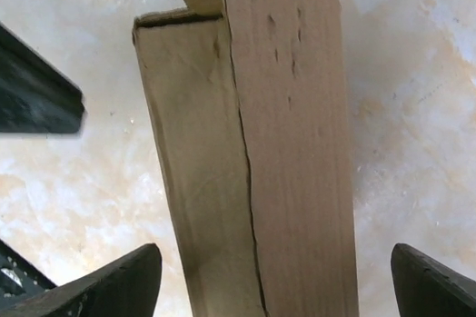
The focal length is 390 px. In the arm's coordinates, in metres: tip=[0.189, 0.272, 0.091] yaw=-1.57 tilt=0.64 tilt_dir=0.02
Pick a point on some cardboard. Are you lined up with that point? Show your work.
Cardboard: pixel (242, 67)
Spot straight below the gripper: (276, 251)
Offset right in the picture ≈ -0.006 m
Offset up in the picture ≈ 0.062 m
Picture right, in the arm's axes = (cos(yaw), sin(yaw)) = (cos(-1.57), sin(-1.57)) = (0.001, -1.000)
Picture up, in the arm's axes = (-sin(yaw), cos(yaw)) = (1.000, 0.001)
Move = offset right × picture right + offset up × picture up = -0.006 × (0.001, -1.000) + 0.062 × (1.000, 0.001) = (0.062, 0.006) m
Target = tip + move = (0.189, 0.272) + (0.062, 0.006) = (0.251, 0.278) m
Distance to move = √(0.062² + 0.006²) = 0.062 m
Lined up (within 0.02 m)? 0.062 ≥ 0.02, so no
